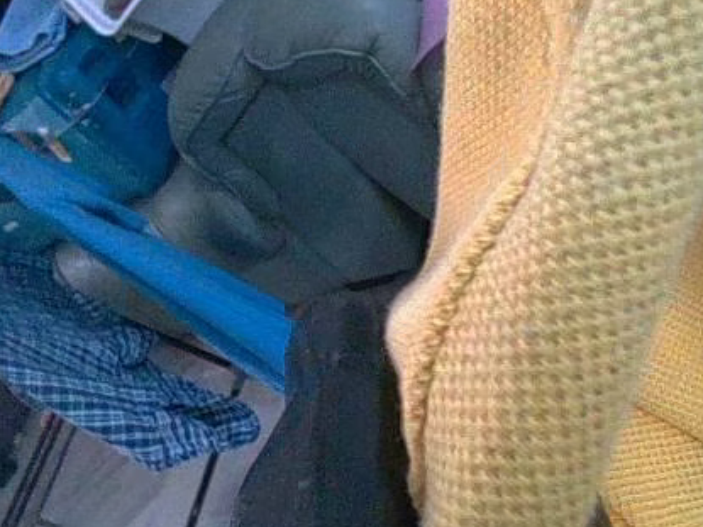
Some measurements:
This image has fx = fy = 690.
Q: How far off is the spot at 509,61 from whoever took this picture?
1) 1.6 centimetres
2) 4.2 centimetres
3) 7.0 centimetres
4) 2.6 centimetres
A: 3
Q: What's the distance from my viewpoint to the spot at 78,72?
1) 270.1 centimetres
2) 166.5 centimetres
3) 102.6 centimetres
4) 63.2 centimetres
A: 3
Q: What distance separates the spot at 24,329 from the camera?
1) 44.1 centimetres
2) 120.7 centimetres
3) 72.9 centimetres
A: 3
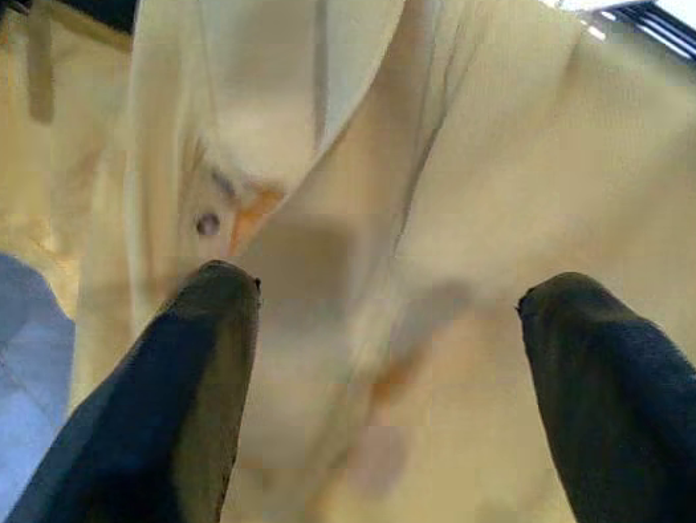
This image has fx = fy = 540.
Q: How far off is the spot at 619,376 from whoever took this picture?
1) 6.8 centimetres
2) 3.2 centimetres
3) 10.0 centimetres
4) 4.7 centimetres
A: 1
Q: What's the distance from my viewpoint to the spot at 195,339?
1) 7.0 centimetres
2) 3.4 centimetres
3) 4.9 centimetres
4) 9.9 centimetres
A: 1
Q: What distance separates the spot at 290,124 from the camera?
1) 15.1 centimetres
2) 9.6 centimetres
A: 1
